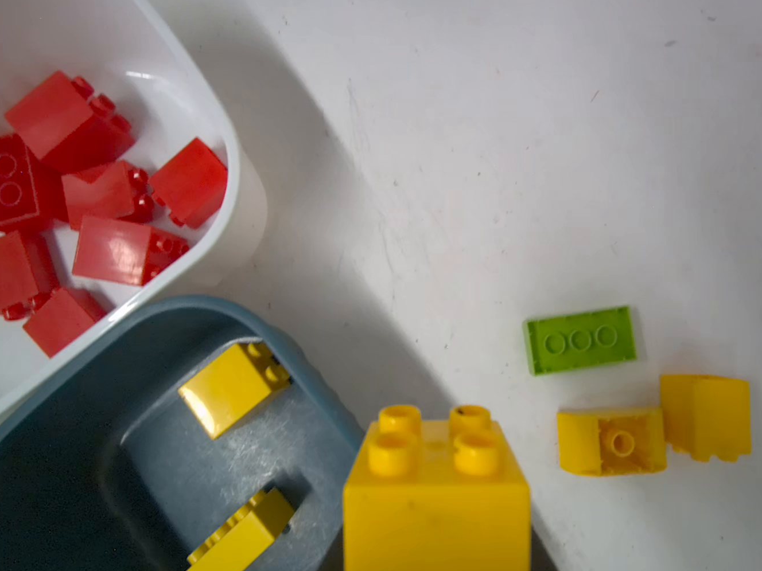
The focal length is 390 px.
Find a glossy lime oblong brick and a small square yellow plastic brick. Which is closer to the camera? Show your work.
Glossy lime oblong brick: at (576, 341), depth ≈ 23.5 cm
Small square yellow plastic brick: at (243, 377), depth ≈ 20.2 cm
Compare the depths: 20.2 < 23.5
Closer to the camera: small square yellow plastic brick
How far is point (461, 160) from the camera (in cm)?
24.9
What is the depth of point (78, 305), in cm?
22.3
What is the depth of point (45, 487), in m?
0.197
